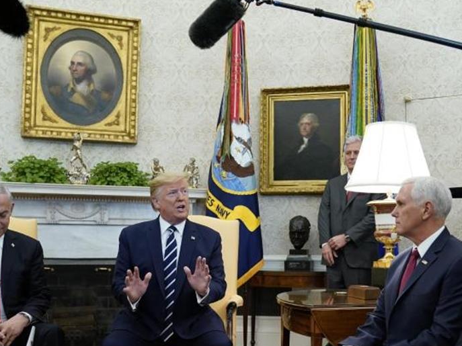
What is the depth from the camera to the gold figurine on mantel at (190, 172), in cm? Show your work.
Edges: (188, 159), (199, 187)
Physical span across the view ≈ 30.4 cm
Span in pixels = sqrt((199 - 188)^2 + (187 - 159)^2) = 30 px
Focal length ≈ 600 px
Distance = focal length * physical span / span in pixels = 600 * 30.4 / 30 = 608.0 cm
